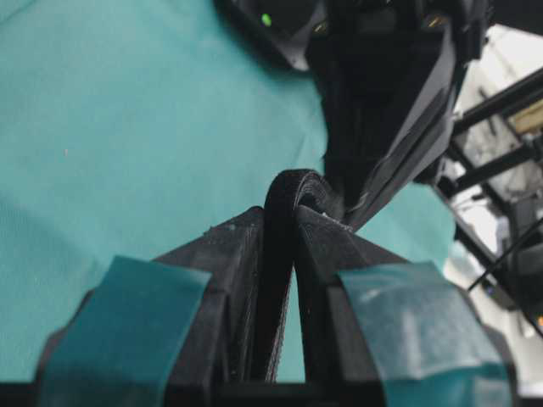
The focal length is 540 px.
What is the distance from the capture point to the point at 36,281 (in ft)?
0.819

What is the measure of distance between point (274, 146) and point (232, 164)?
6.2cm

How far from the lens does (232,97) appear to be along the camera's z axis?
0.428m

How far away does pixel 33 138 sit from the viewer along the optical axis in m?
0.282

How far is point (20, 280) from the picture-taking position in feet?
0.803

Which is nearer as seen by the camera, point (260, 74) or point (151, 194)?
point (151, 194)

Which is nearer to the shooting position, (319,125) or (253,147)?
(253,147)

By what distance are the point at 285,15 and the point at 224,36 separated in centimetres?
7.0

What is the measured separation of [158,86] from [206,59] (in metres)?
0.069

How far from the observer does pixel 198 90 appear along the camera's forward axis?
1.313 ft

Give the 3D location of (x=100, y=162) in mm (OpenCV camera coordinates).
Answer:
(-92, -21, 307)

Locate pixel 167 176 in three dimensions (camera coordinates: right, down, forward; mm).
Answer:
(-60, -14, 338)

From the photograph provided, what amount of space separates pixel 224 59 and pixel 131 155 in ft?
0.508

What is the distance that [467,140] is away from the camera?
2.490 ft

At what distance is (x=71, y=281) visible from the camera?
26.2 cm

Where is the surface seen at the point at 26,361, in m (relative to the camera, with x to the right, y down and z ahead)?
(-0.102, 0.070, 0.231)

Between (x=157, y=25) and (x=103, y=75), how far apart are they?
8.4cm

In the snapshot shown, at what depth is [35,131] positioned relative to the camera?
0.285m

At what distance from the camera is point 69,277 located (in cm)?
26.2

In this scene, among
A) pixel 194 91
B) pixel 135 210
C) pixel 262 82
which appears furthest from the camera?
pixel 262 82

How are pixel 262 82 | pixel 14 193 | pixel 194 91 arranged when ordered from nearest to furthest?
pixel 14 193 < pixel 194 91 < pixel 262 82

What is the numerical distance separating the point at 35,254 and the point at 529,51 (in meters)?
3.465

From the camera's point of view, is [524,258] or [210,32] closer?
[210,32]
